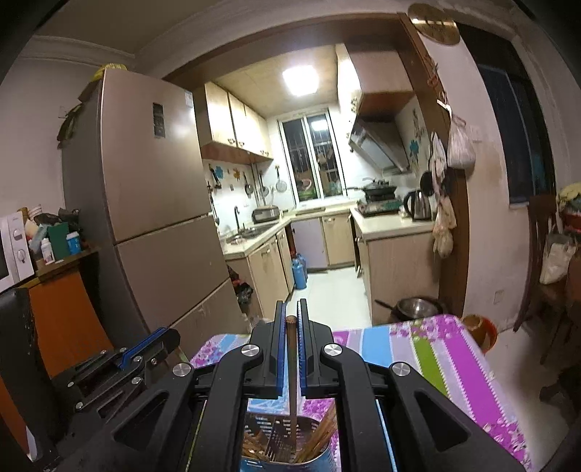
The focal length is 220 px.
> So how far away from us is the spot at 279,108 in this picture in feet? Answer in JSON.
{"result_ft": 8.7}
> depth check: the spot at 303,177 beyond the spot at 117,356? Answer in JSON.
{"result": true}
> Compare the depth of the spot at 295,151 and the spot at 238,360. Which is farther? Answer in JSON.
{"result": "spot at 295,151"}
